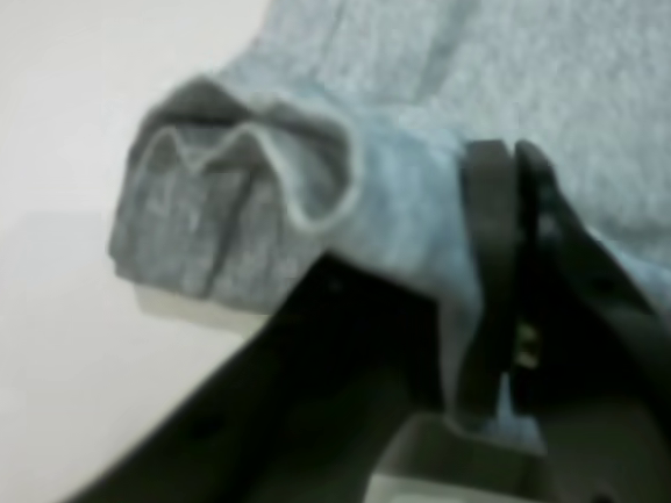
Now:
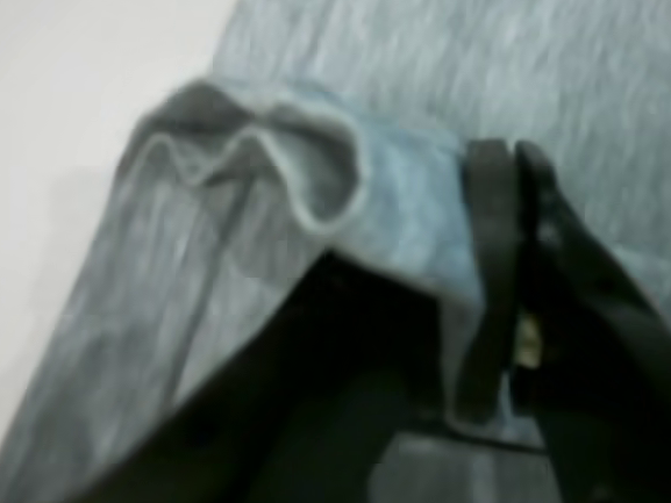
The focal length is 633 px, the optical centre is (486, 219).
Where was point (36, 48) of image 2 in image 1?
out of view
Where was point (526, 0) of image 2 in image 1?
out of view
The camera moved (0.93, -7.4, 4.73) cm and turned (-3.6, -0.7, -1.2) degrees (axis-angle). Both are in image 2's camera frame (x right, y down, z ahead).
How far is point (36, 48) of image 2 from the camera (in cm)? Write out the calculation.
Same point in image 1: out of view, so can't triangulate
Depth ≈ 13.3 cm
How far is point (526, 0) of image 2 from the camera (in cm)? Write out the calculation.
Same point in image 1: out of view, so can't triangulate
Depth ≈ 17.6 cm
